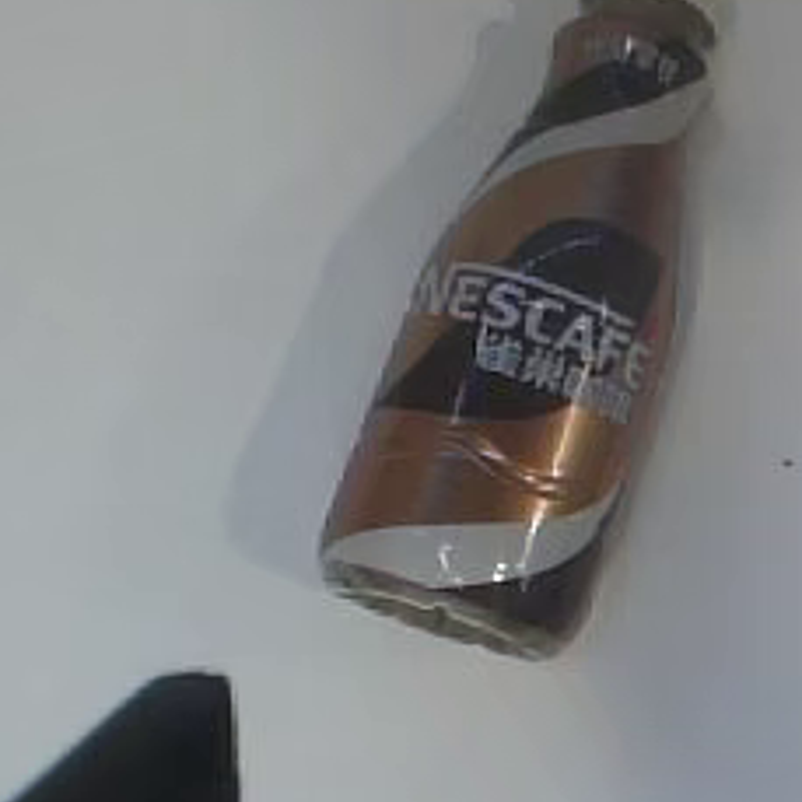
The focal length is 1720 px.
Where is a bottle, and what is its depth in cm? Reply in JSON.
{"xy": [509, 429], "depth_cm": 34.4}
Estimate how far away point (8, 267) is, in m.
0.396
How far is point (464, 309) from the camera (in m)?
0.353
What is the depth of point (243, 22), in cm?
41.5
